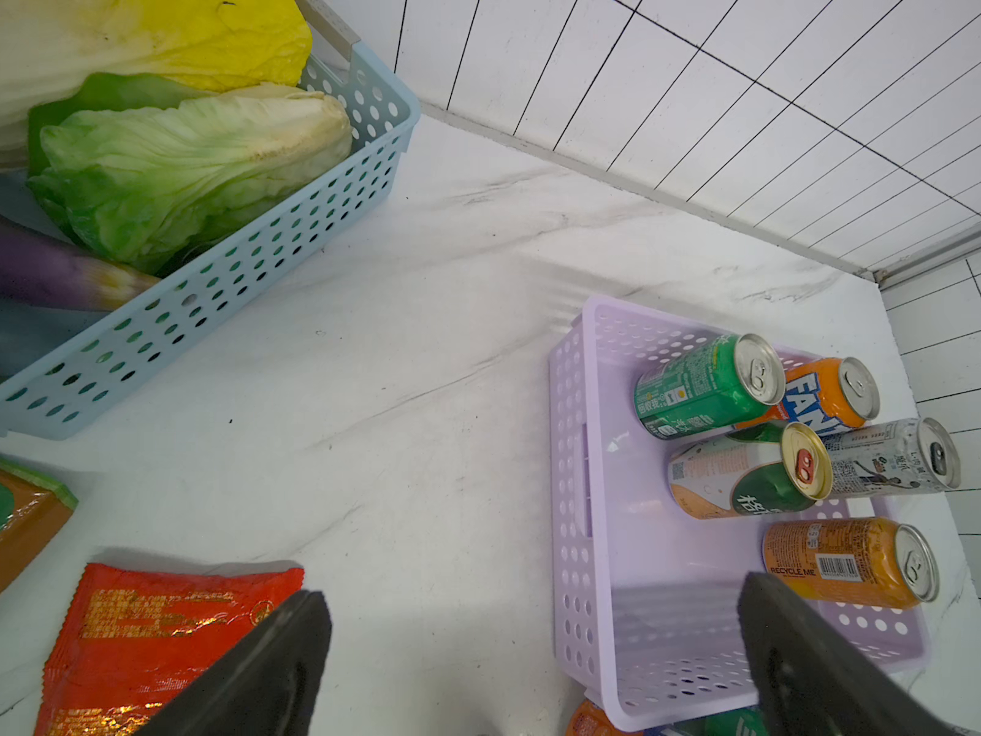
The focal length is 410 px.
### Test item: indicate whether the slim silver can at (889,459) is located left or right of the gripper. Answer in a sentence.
Horizontally, the slim silver can at (889,459) is offset from the gripper to the right.

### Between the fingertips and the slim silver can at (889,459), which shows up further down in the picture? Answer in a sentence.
The fingertips are further down in the picture.

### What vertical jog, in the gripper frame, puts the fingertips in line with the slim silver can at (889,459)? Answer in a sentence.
The TCP, moving up or down in gripper coordinates to center on the slim silver can at (889,459), needs to go 0.121 m down.

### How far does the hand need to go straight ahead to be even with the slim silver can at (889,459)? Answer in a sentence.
The forward distance from the fingertips along the gripper's axis to the slim silver can at (889,459) is 0.201 m.

